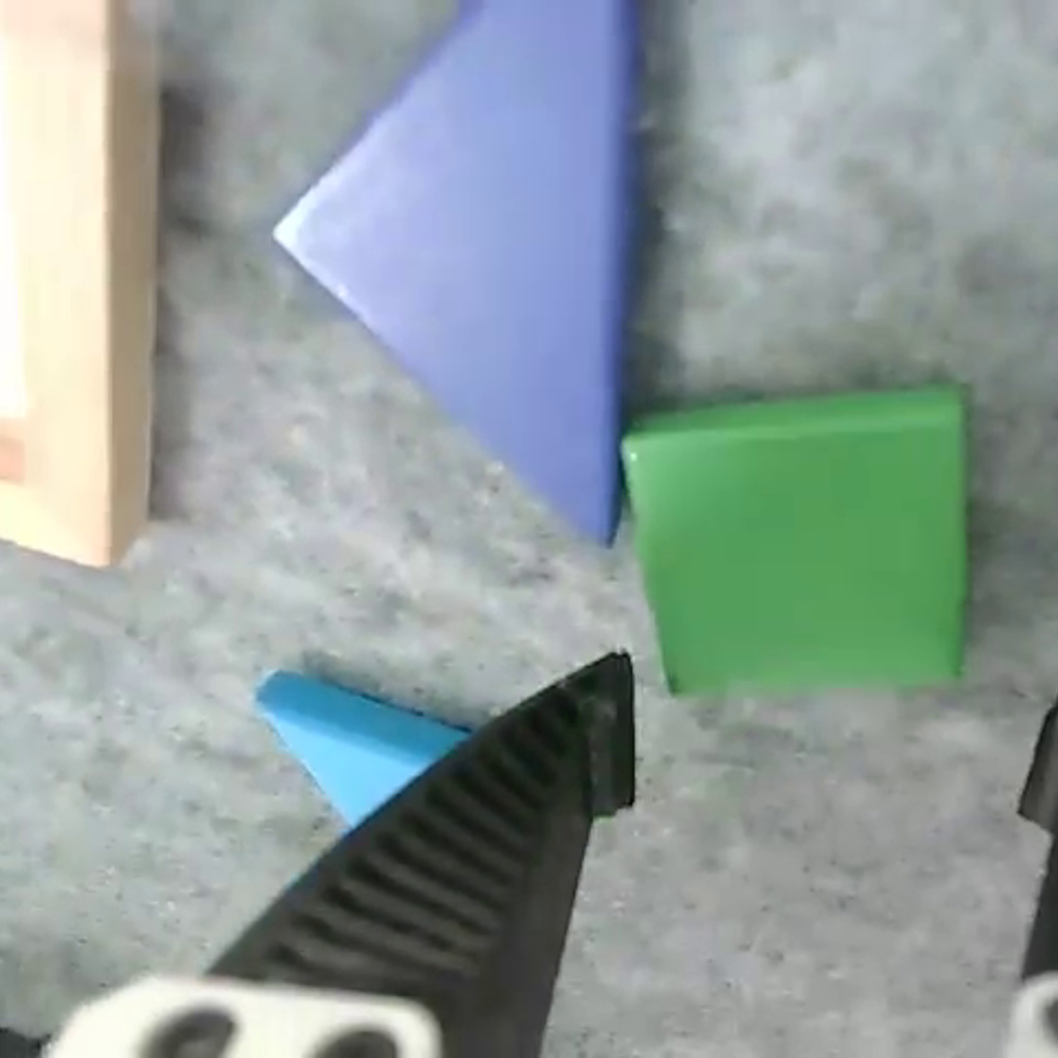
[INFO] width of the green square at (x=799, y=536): 3.4 cm
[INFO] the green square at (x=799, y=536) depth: 10.5 cm
